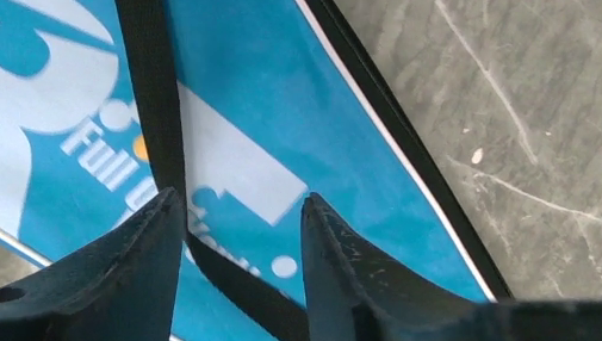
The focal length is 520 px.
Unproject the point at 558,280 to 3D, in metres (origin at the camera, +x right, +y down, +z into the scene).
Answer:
(0.141, 0.060, 0.298)

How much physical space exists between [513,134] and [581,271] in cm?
9.5

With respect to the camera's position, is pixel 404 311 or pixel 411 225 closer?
pixel 404 311

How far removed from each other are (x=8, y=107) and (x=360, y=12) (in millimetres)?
160

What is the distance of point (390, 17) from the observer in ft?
0.766

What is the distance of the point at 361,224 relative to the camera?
255 mm

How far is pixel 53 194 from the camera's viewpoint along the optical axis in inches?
8.74

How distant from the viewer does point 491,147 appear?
0.264 m

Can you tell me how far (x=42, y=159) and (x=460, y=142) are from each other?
19.7 centimetres

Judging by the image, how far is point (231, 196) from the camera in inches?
9.46

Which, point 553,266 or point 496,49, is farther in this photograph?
point 553,266

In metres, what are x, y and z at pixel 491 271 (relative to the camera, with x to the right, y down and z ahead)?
(0.100, 0.053, 0.284)

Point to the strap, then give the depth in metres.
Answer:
(141, 29), 0.206 metres

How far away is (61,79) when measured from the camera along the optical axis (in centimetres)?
21.2

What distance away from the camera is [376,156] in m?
0.244

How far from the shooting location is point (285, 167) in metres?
0.239

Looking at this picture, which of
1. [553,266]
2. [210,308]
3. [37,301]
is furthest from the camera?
[553,266]

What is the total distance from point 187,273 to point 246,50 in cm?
11.0
